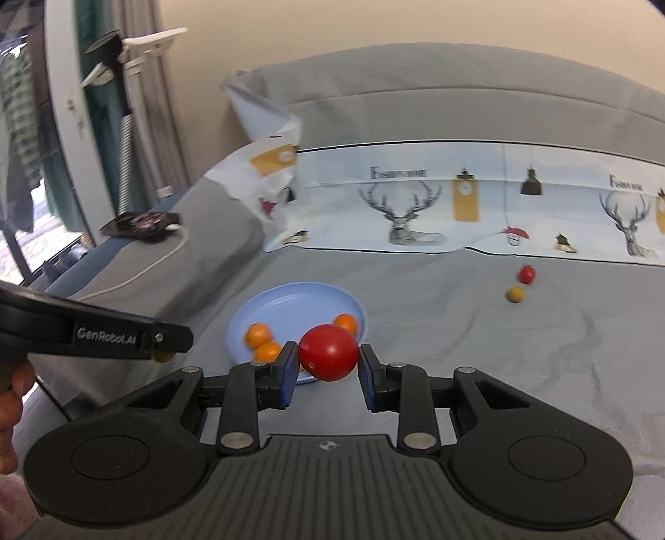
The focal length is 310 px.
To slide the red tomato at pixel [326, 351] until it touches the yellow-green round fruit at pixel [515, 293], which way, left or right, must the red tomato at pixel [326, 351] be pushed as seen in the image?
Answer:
right
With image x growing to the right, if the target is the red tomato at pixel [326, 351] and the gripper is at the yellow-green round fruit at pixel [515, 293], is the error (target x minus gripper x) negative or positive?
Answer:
negative
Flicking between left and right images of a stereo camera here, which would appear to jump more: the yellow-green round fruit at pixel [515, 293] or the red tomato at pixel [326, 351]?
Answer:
the red tomato
